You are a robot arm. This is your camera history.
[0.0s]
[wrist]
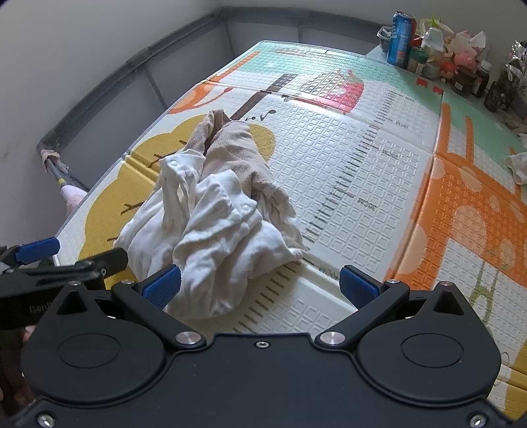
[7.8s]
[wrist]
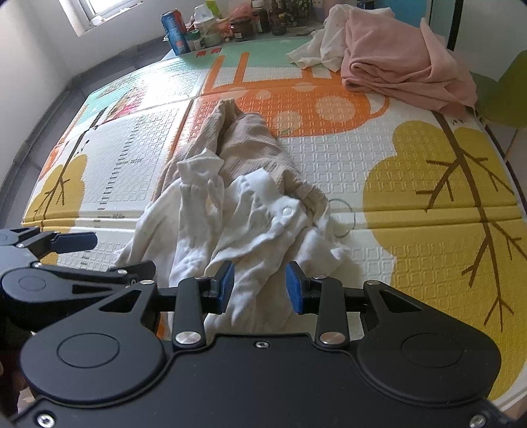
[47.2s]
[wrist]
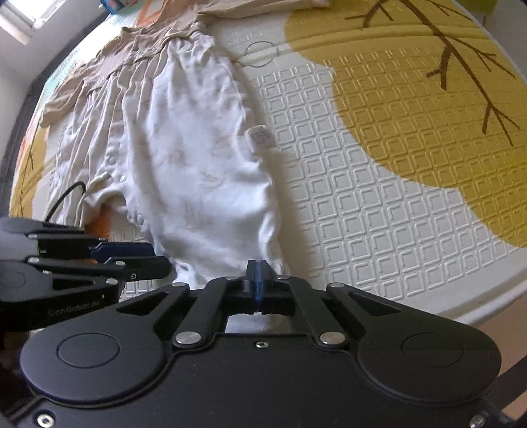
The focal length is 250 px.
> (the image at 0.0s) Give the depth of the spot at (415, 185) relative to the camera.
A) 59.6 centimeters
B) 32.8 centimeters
B) 32.8 centimeters
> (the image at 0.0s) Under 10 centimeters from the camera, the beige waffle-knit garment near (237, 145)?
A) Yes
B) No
B) No
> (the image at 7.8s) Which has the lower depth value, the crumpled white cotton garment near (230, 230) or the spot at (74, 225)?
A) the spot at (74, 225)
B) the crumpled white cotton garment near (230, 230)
B) the crumpled white cotton garment near (230, 230)
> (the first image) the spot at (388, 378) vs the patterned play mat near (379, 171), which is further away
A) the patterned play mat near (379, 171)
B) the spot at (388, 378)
A) the patterned play mat near (379, 171)
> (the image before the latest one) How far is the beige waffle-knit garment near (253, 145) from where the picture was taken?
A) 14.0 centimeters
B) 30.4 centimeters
B) 30.4 centimeters
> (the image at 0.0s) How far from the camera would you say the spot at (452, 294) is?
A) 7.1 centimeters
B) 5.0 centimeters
A) 7.1 centimeters
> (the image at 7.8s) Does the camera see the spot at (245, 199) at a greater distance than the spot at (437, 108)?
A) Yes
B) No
B) No
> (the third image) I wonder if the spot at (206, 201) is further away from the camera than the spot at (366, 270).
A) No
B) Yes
B) Yes
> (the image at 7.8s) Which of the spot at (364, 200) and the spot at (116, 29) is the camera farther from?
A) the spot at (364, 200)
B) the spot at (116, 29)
B) the spot at (116, 29)
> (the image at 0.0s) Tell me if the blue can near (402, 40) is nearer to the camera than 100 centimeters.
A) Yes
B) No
A) Yes
